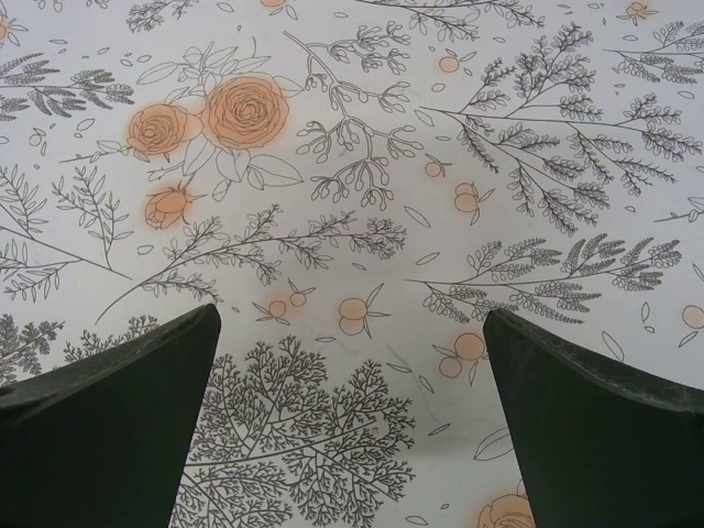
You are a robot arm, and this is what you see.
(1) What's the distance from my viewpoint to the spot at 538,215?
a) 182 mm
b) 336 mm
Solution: a) 182 mm
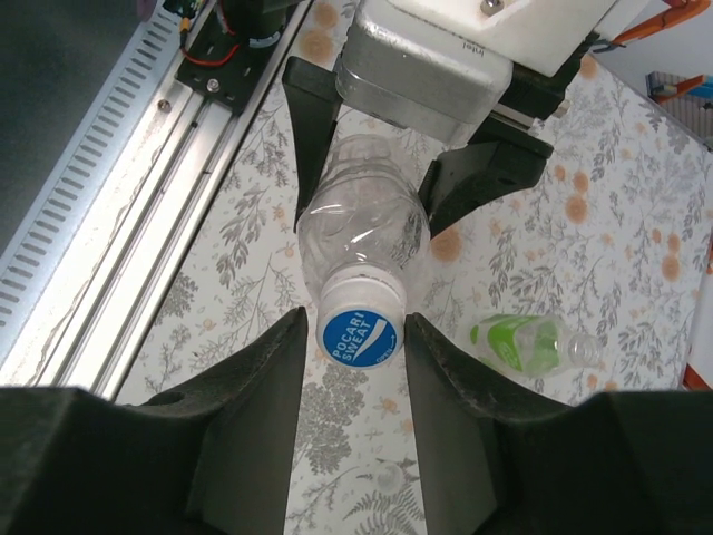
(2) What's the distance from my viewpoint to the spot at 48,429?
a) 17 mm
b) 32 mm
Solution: b) 32 mm
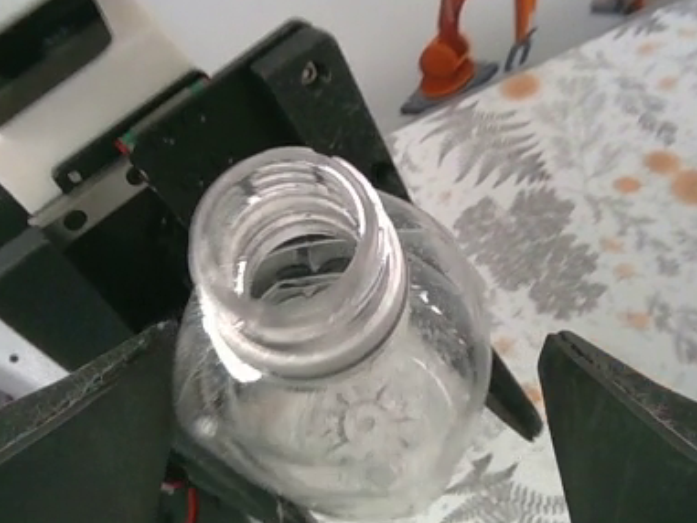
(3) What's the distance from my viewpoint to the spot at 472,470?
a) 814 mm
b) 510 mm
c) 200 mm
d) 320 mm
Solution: b) 510 mm
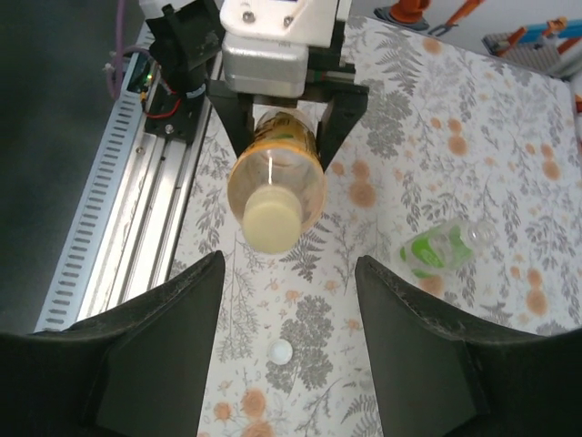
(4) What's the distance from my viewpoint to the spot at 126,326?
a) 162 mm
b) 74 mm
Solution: b) 74 mm
